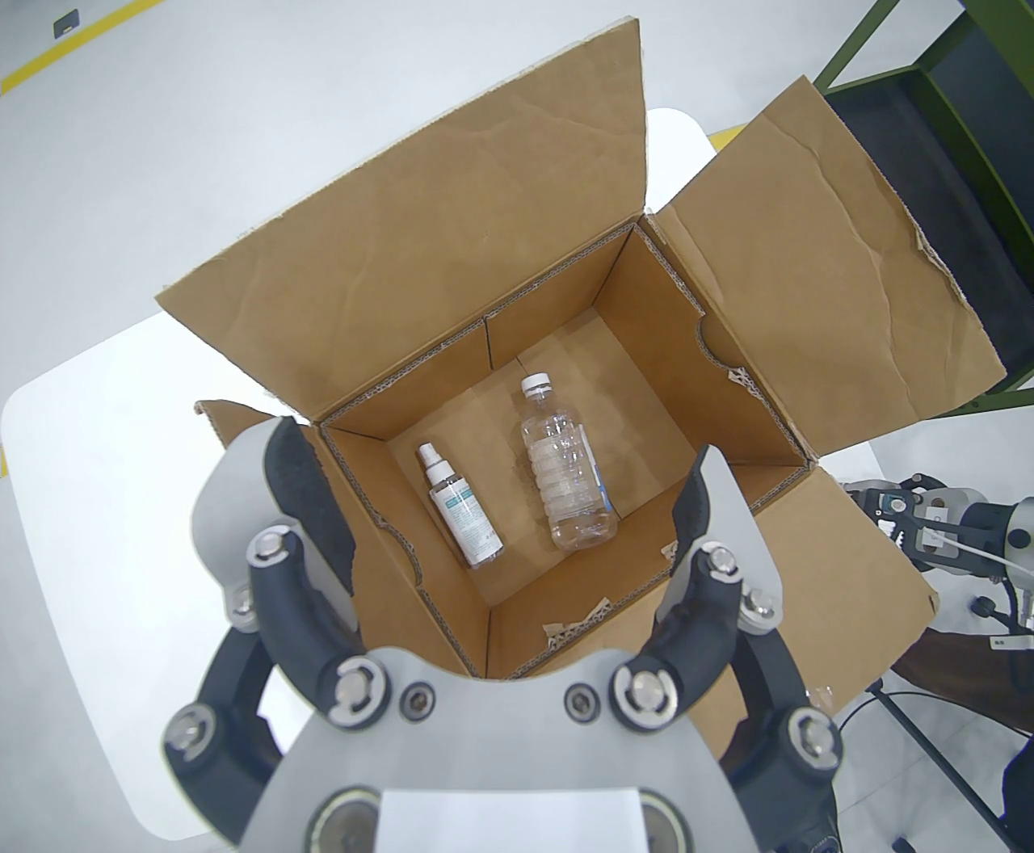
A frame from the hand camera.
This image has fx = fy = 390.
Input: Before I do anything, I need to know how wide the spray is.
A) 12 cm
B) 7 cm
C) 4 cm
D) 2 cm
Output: C
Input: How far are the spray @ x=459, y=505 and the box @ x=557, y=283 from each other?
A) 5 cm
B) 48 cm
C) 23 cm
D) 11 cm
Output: C
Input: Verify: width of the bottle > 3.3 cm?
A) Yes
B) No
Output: A
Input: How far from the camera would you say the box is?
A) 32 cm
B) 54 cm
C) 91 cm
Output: A
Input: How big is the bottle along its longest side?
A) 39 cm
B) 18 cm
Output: B
